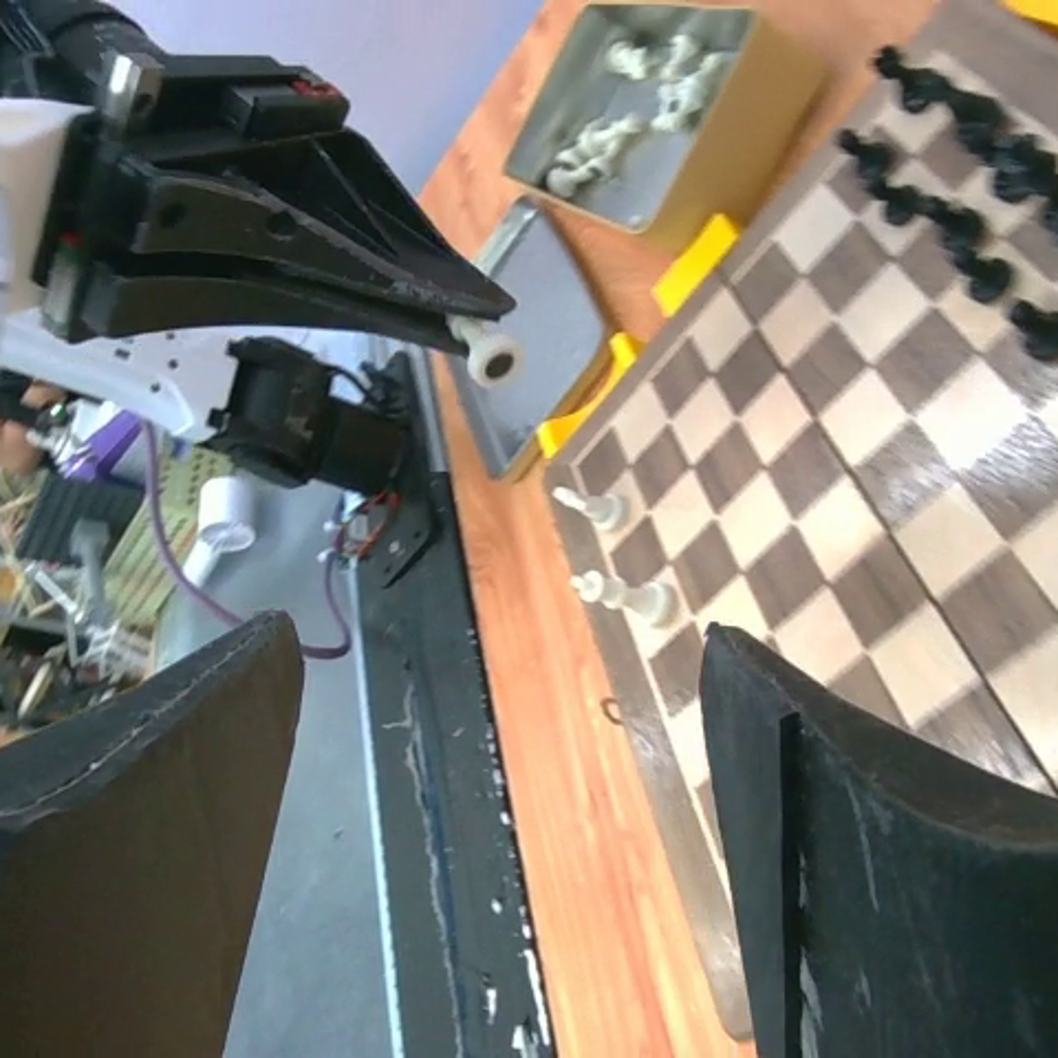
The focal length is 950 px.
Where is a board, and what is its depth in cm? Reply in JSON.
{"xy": [884, 512], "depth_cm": 32.9}
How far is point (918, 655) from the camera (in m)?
0.304
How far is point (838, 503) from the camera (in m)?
0.345
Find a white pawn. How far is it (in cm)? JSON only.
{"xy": [644, 600], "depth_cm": 40.2}
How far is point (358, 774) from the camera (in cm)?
63.2
